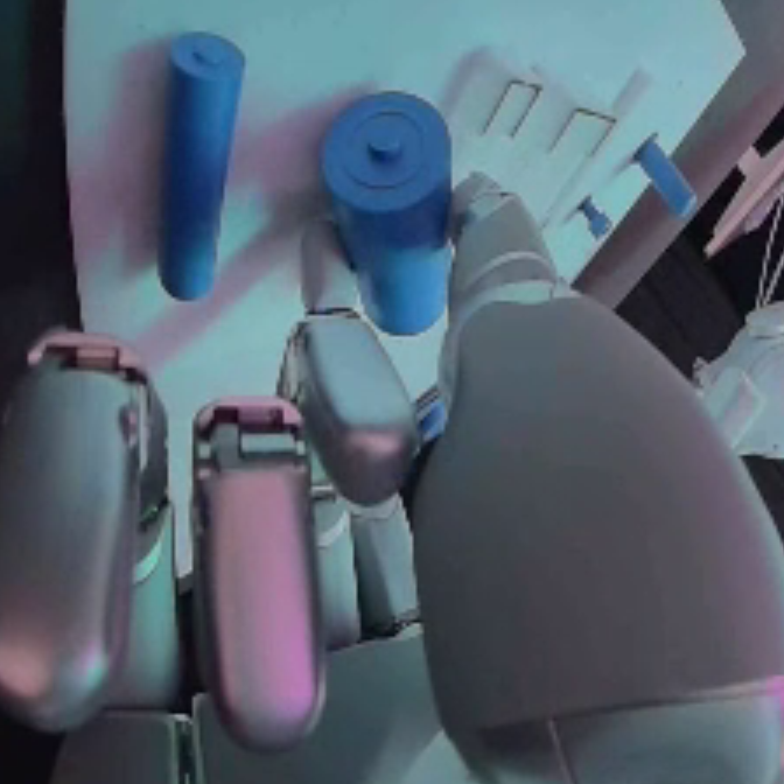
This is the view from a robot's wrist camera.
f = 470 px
Input: Need to know how long the blue rod is before moving on. Round it. Use a full sentence.
Output: The physical length of the blue rod comes to roughly 5 centimeters.
Input: I need to know which of the short blue cylinder and the blue rod is farther from the camera. Use a full sentence.
Output: Given the short blue cylinder and the blue rod, the farther one from the lens is the short blue cylinder.
